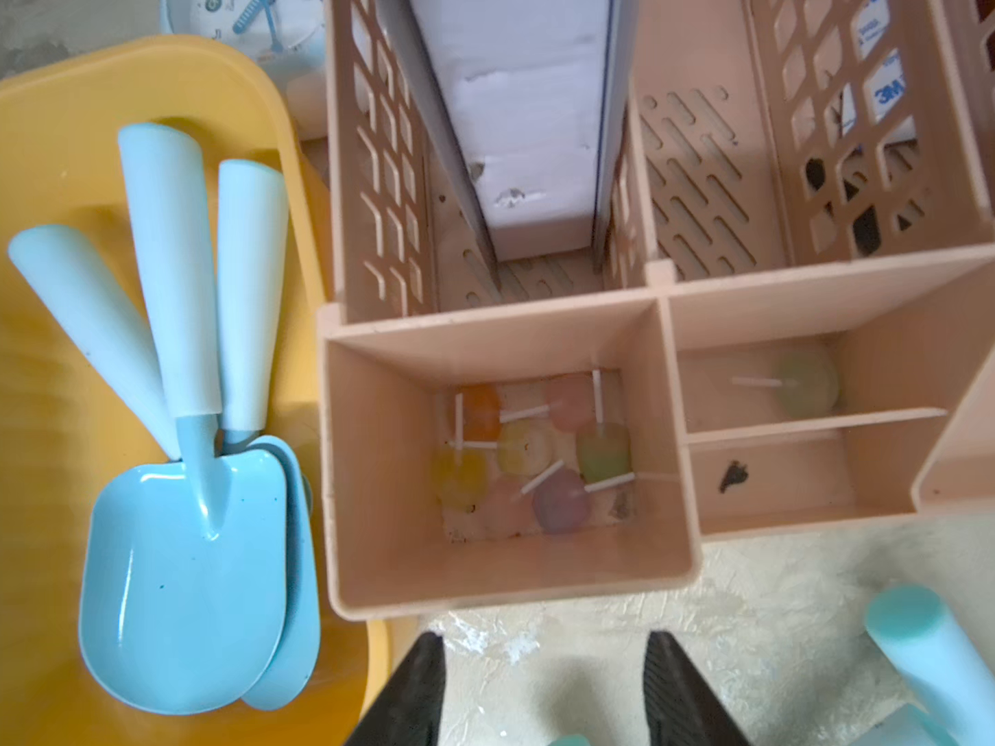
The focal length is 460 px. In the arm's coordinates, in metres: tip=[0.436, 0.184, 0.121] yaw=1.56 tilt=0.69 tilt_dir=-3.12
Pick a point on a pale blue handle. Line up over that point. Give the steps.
Pale blue handle: at (60, 264)
Going straight down, the gripper lands at: (553, 595)
Gap right in the image ≈ -0.195 m
Gap up in the image ≈ 0.120 m
Image right, in the arm's axes = (cos(yaw), sin(yaw)) = (cos(1.56), sin(1.56)) = (0.011, 1.000)
Image up, in the arm's axes = (-sin(yaw), cos(yaw)) = (-1.000, 0.011)
Move = gap right * image right + gap up * image up = -0.195 * (0.011, 1.000) + 0.120 * (-1.000, 0.011) = (-0.122, -0.194) m
Goal = tip + move = (0.436, 0.184) + (-0.122, -0.194) = (0.314, -0.010) m
Length of the move = sqrt((-0.122)^2 + (-0.194)^2) = 0.229 m
Lined up to begin with (within 0.02 m)? 0.229 >= 0.02, so no
